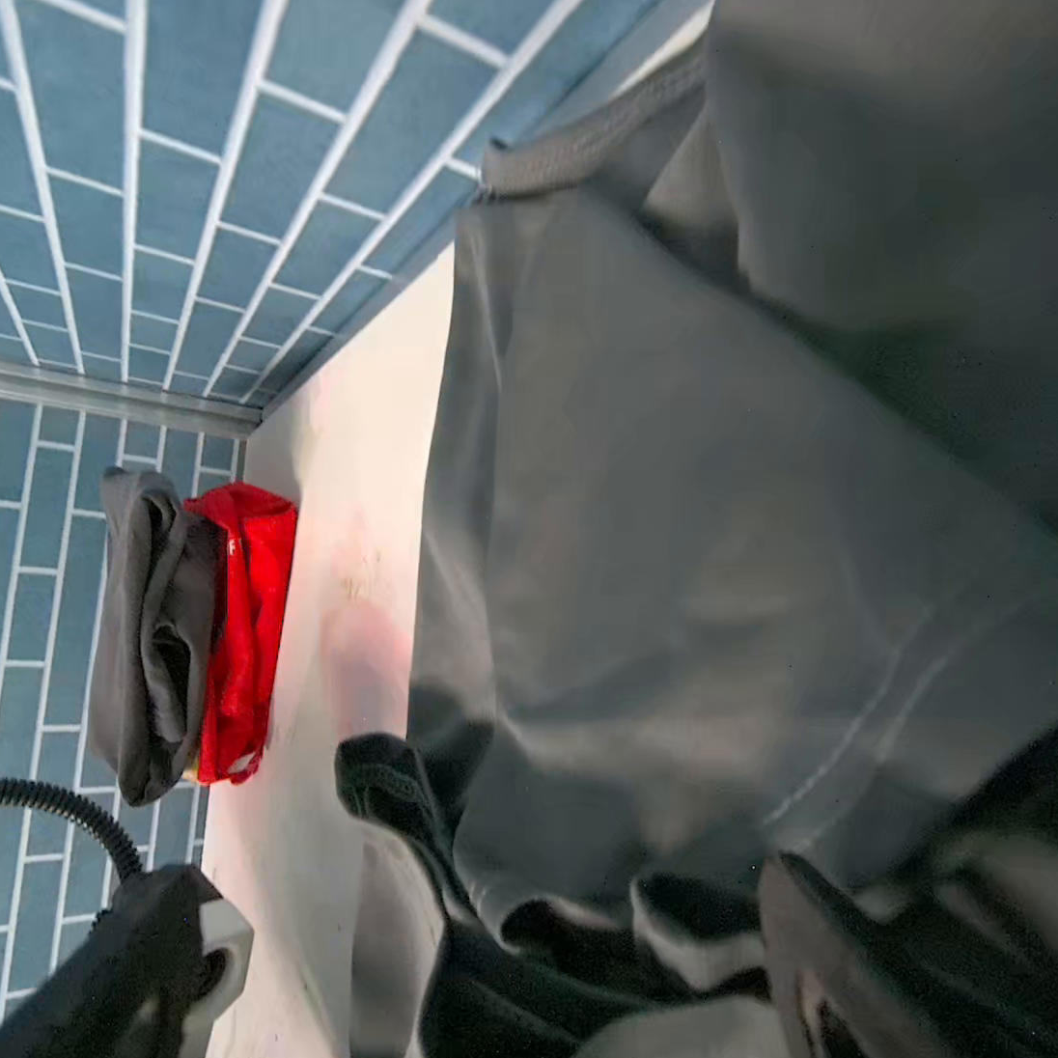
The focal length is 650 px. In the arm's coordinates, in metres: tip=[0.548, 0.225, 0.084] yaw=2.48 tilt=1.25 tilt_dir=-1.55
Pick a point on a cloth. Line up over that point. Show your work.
Cloth: pixel (160, 543)
Spot straight below the gripper: (724, 867)
Gap right in the picture: about -0.378 m
Gap up in the picture: about 0.157 m
Picture right, in the arm's axes = (cos(yaw), sin(yaw)) = (cos(2.48), sin(2.48)) = (-0.789, 0.614)
Picture up, in the arm's axes = (-sin(yaw), cos(yaw)) = (-0.614, -0.789)
Move = gap right * picture right + gap up * picture up = -0.378 * (-0.789, 0.614) + 0.157 * (-0.614, -0.789) = (0.202, -0.356) m
Target = tip + move = (0.548, 0.225) + (0.202, -0.356) = (0.750, -0.131) m
Distance to move = sqrt(0.202^2 + (-0.356)^2) = 0.409 m
Lined up already (within 0.02 m)? 0.409 >= 0.02, so no
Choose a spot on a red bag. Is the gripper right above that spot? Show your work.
Red bag: pixel (257, 519)
Spot straight below the gripper: (724, 867)
Gap right in the picture: about -0.368 m
Gap up in the picture: about 0.180 m
Picture right, in the arm's axes = (cos(yaw), sin(yaw)) = (cos(2.48), sin(2.48)) = (-0.789, 0.614)
Picture up, in the arm's axes = (-sin(yaw), cos(yaw)) = (-0.614, -0.789)
Move = gap right * picture right + gap up * picture up = -0.368 * (-0.789, 0.614) + 0.180 * (-0.614, -0.789) = (0.180, -0.368) m
Target = tip + move = (0.548, 0.225) + (0.180, -0.368) = (0.728, -0.143) m
Distance to move = sqrt(0.180^2 + (-0.368)^2) = 0.410 m
Lined up (within 0.02 m)? 0.410 >= 0.02, so no
